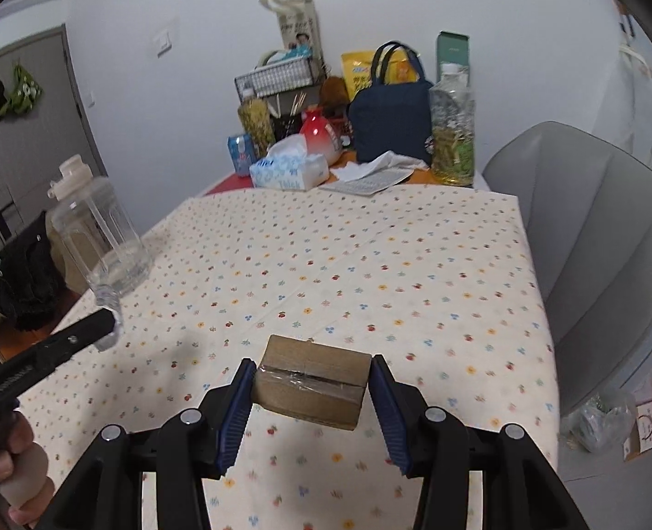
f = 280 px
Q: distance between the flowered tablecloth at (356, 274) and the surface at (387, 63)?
The distance is about 573 millimetres.
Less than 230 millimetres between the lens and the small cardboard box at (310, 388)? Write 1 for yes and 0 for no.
1
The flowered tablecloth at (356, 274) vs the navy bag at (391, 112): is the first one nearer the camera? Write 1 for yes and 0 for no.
1
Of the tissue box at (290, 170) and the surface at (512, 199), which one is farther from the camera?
The tissue box at (290, 170).
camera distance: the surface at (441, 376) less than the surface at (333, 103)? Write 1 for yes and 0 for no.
1
